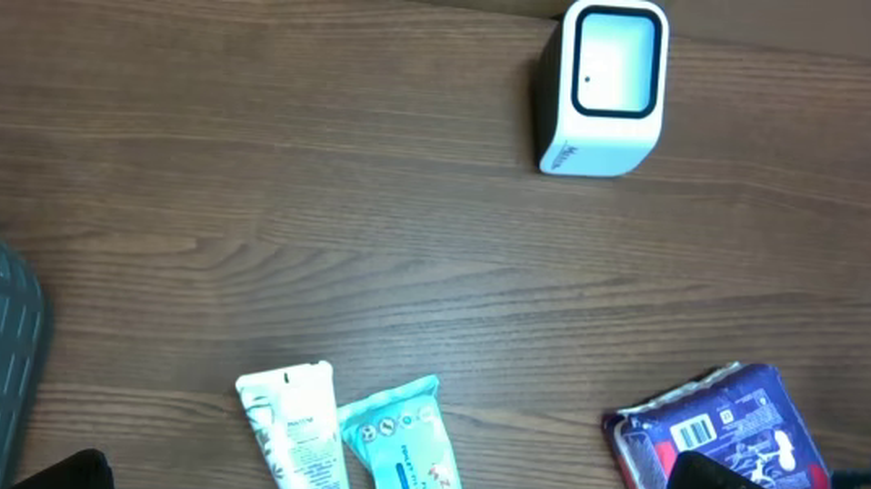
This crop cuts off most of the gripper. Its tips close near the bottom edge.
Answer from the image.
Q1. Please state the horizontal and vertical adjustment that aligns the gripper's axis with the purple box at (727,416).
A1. Right: 0.255 m / down: 0.179 m

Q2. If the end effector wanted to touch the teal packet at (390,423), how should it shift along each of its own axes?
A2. Right: 0.007 m / down: 0.186 m / forward: 0.238 m

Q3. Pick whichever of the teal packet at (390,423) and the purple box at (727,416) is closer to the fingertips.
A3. The teal packet

